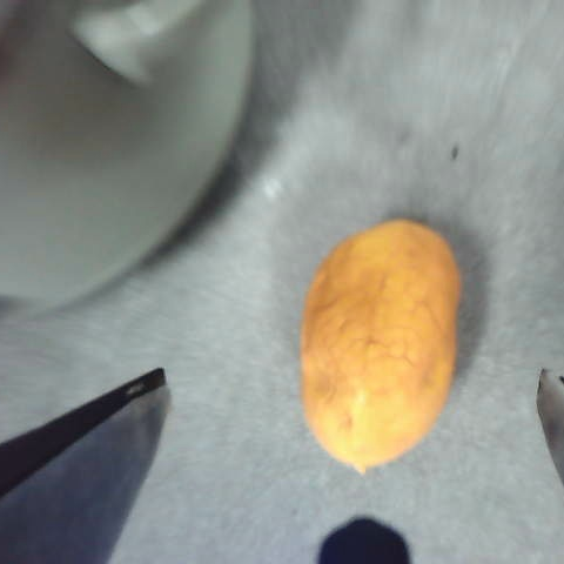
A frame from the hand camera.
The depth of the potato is 7.0 inches.
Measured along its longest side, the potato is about 3.5 inches.
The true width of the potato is 2.2 inches.
